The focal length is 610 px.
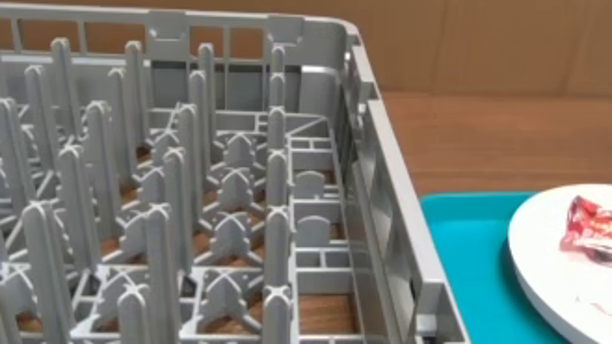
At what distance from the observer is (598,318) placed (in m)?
0.337

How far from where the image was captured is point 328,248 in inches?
14.51

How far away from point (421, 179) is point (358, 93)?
116 mm

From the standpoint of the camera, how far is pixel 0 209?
383mm

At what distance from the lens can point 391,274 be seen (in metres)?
0.272

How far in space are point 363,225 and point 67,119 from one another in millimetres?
265

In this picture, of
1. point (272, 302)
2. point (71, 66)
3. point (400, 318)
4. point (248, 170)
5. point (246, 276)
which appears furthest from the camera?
point (71, 66)

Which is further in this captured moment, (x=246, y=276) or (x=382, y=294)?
(x=246, y=276)

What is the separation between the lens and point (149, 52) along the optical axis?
0.492 metres

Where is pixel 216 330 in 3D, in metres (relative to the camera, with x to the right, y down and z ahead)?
(-0.048, 0.084, 0.323)

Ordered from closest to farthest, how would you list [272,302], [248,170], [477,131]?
[272,302] → [248,170] → [477,131]

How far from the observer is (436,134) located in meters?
0.550

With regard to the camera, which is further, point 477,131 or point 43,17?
point 477,131

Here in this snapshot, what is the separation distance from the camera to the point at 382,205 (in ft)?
1.007

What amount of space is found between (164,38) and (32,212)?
0.859 feet

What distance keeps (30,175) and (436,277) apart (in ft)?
0.917

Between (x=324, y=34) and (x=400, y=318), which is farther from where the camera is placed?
(x=324, y=34)

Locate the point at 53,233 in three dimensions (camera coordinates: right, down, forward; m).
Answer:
(-0.112, 0.027, 0.269)

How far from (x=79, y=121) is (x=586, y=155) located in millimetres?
429

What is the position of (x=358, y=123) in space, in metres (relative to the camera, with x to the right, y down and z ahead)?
(0.033, -0.031, 0.384)

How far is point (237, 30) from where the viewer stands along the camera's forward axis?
49.0 centimetres

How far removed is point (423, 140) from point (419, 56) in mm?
114

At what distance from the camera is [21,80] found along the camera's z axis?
0.471 m
